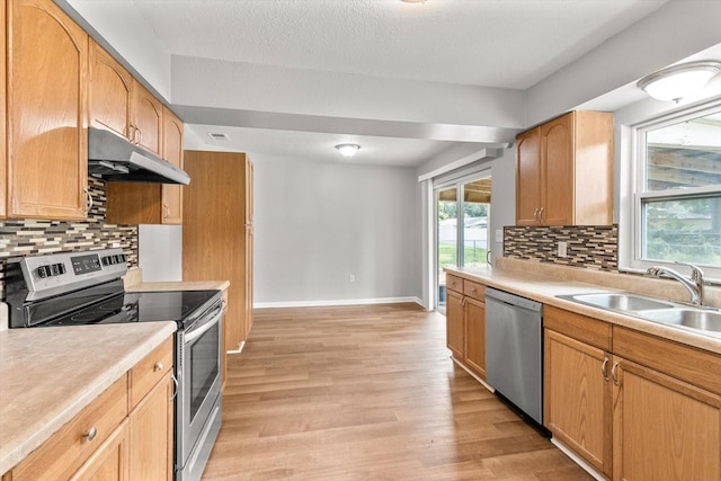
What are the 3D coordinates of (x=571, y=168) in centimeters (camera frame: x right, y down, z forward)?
(149, -51, 241)

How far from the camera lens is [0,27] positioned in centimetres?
105

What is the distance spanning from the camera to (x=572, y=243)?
2711mm

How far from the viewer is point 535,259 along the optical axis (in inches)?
121

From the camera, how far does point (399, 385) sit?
2861 millimetres

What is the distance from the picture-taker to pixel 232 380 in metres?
2.96

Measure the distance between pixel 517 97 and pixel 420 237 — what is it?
10.8 ft

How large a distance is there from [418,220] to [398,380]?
3496mm

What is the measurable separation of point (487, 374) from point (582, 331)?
1101mm

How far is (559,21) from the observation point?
6.50 feet

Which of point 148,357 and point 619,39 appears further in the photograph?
point 619,39

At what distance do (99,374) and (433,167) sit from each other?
485cm

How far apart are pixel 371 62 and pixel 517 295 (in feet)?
6.30

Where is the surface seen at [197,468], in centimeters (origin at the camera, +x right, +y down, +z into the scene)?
(-81, 113, 170)

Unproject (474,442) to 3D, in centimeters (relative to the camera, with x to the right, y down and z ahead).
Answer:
(71, 125, 211)

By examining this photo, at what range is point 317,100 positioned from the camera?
8.39ft

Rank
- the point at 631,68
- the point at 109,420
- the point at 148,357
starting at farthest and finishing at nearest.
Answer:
the point at 631,68 → the point at 148,357 → the point at 109,420

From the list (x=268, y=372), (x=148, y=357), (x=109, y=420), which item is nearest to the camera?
(x=109, y=420)

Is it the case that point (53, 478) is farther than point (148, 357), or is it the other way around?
point (148, 357)

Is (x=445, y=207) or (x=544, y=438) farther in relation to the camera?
(x=445, y=207)

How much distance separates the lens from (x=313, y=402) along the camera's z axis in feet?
8.48

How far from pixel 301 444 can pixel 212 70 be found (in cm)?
257

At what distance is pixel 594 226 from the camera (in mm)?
2547
